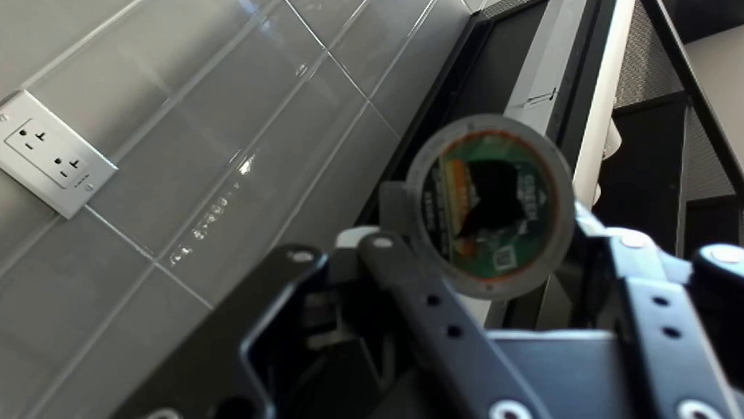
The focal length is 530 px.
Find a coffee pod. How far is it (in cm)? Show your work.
Location: (495, 267)
Opposite edges: (422, 146), (559, 263)
Size in pixels = sqrt((559 - 422)^2 + (263 - 146)^2) = 180 px
Physical size ≈ 4.8 cm
Distance from the camera = focal length * physical size / size in pixels = 530 * 4.8 / 180 = 14.1 cm
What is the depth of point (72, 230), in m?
0.478
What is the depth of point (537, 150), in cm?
14.4
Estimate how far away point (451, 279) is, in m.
0.144
